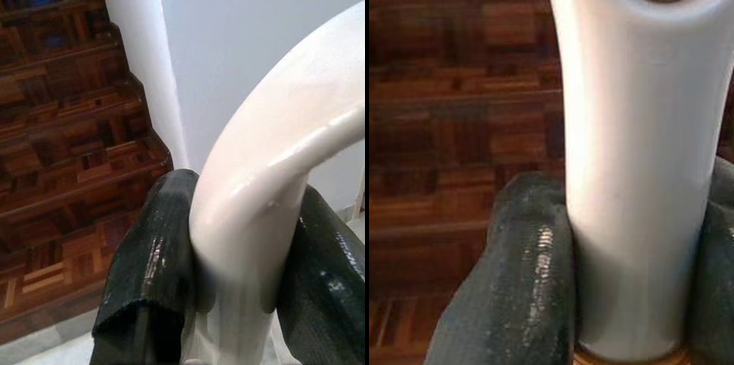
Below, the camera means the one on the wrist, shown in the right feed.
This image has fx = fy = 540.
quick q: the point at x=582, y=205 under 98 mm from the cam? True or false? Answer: true
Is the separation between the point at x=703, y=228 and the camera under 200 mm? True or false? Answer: true
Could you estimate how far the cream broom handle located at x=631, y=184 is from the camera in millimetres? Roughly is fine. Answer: around 70 mm
